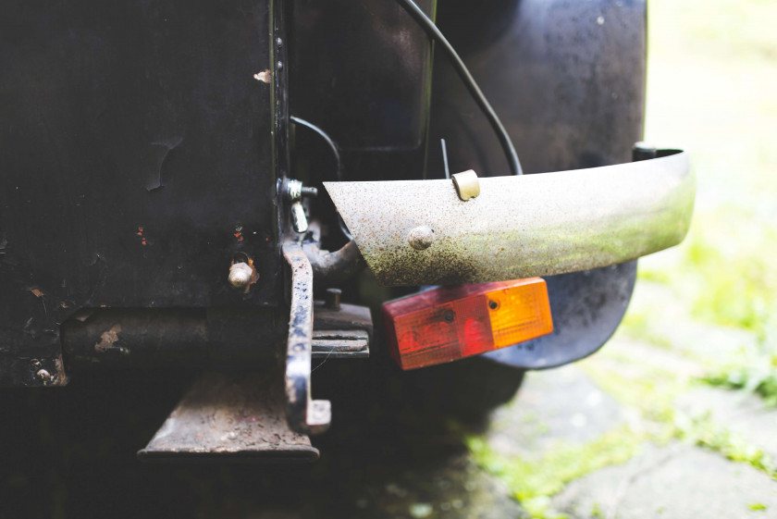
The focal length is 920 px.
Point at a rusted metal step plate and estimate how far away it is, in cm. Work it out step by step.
Position in the image: (230, 423)
Opposite edges: (138, 452), (306, 436)
Size in the image = sqrt((306 - 138)^2 + (452 - 436)^2) = 169 px
Real size: about 18.5 cm
Distance = focal length * real size / size in the image = 920 * 18.5 / 169 = 100.7 cm
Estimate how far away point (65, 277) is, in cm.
95.5
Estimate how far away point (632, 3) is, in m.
1.311
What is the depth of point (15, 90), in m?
0.912
